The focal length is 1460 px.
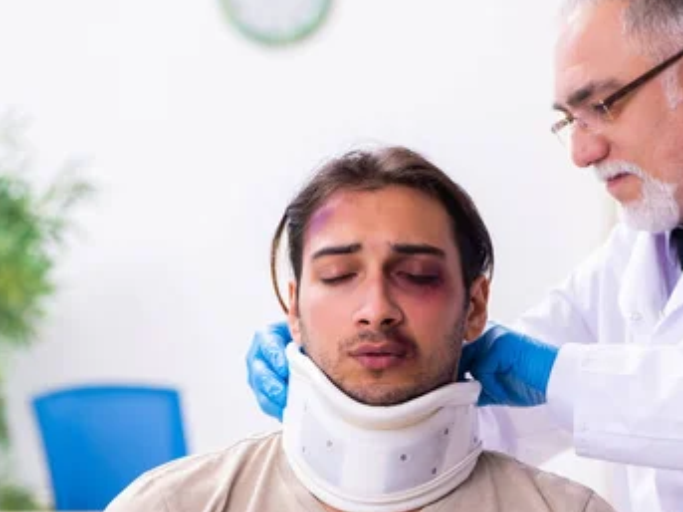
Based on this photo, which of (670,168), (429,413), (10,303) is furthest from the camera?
(10,303)

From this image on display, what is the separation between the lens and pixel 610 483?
3.94m

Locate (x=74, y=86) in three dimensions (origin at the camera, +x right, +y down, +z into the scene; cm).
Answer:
(-80, -51, 445)

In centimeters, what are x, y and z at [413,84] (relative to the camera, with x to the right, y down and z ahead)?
(22, -52, 448)

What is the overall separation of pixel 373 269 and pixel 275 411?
0.98 ft

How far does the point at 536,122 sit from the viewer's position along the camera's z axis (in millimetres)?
4461

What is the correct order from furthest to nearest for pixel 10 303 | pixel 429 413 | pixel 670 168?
pixel 10 303
pixel 670 168
pixel 429 413

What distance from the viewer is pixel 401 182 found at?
1588 mm

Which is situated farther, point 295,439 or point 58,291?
point 58,291

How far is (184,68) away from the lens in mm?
4468

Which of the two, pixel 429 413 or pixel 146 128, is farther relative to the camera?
pixel 146 128

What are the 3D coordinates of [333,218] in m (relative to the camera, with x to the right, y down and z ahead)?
(-0.01, -0.04, 1.57)

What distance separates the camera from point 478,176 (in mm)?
4485

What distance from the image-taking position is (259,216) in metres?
4.49

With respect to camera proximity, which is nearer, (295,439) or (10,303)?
(295,439)

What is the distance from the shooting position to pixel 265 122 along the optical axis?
4.47 metres

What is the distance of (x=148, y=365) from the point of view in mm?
4469

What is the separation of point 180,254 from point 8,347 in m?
0.60

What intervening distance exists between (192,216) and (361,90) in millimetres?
643

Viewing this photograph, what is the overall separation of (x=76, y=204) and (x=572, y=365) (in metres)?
2.97

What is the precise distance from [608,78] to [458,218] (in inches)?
12.0

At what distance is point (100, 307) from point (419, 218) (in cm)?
300

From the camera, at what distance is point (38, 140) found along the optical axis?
14.5 ft
